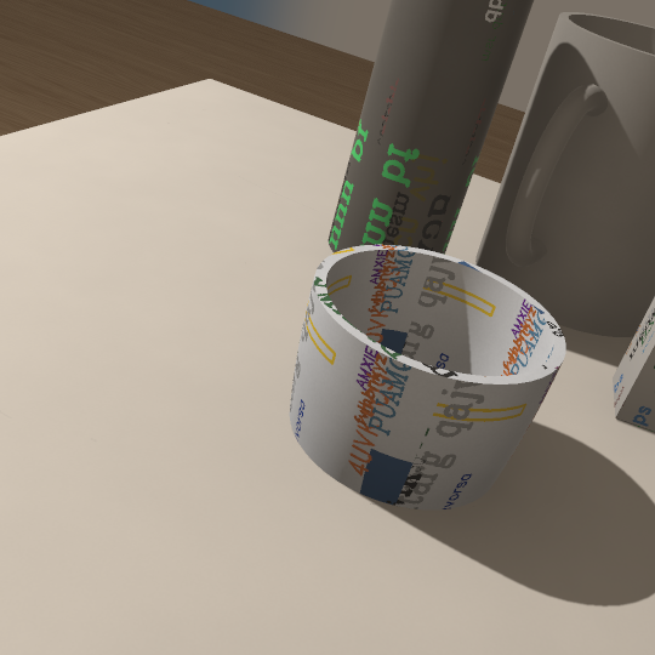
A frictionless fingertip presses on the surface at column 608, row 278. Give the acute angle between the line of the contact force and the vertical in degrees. 89 degrees
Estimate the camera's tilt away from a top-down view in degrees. 60 degrees
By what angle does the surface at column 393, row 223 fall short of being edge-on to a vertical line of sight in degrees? 0 degrees
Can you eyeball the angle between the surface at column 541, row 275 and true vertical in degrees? 2 degrees
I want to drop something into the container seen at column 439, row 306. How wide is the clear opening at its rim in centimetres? 7.0 cm
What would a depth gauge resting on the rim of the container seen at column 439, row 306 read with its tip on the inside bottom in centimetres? 4.3 cm
